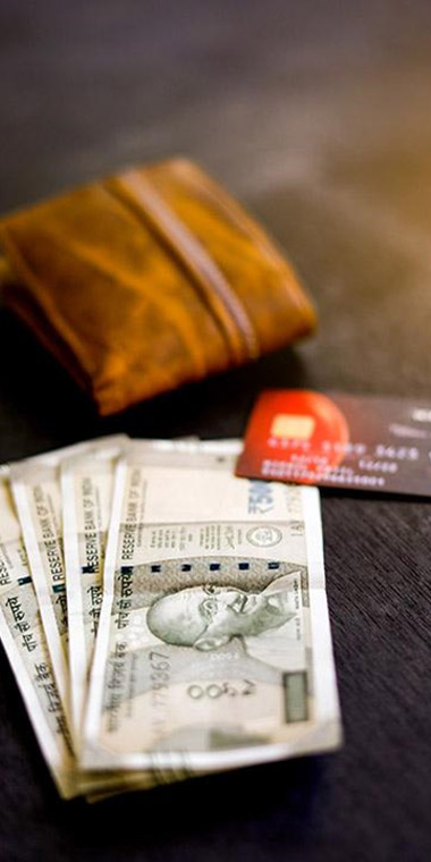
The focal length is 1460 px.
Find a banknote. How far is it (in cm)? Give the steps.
Location: (209, 620)
Edges: (209, 444), (209, 770)
Size in the image = 770 - 444 = 326 px
Physical size ~ 9.7 cm
Depth = focal length * physical size / size in the image = 1460 * 9.7 / 326 = 43.4 cm
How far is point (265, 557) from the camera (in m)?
0.457
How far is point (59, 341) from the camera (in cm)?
52.1
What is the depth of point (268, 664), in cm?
42.1
